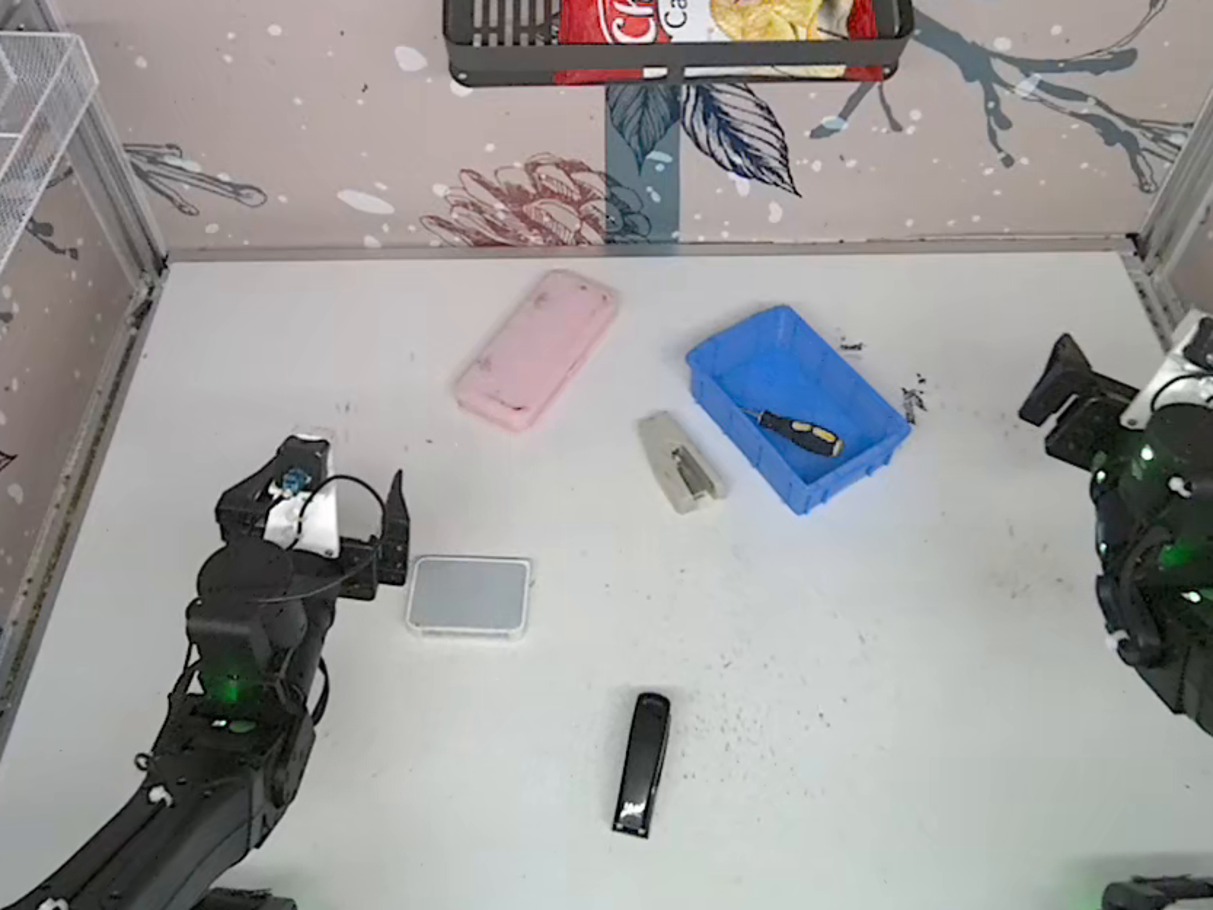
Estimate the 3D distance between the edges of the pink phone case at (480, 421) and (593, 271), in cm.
22.4
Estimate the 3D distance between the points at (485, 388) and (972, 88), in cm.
60.4
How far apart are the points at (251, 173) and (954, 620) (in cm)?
87.3
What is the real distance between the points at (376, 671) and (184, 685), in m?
0.27
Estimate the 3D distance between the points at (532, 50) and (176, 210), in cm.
52.6
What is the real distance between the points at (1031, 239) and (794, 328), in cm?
38.2
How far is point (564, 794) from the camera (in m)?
0.85
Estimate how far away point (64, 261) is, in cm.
112.6
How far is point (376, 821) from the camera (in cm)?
84.5
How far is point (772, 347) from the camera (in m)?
1.12
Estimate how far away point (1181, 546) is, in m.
0.64
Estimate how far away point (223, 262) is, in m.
1.26
